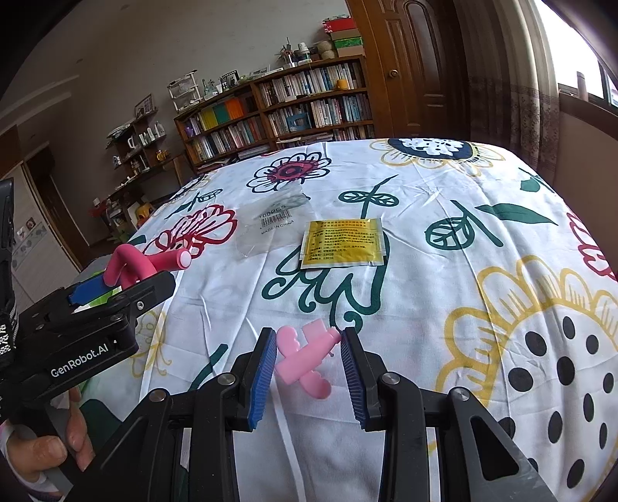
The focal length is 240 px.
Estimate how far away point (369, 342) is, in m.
0.140
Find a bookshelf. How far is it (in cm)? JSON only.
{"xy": [252, 114], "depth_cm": 148.0}
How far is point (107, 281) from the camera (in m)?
0.148
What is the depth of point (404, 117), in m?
1.444
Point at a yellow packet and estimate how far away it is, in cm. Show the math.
Position in the image: (331, 243)
Edge pixels: (302, 244), (383, 241)
Apparent span = √((383 − 302)² + (244 − 241)²) = 81 px
Physical span ≈ 7.3 cm
Distance from the camera = focal length × physical span ÷ apparent span = 240 × 7.3 ÷ 81 = 21.6 cm
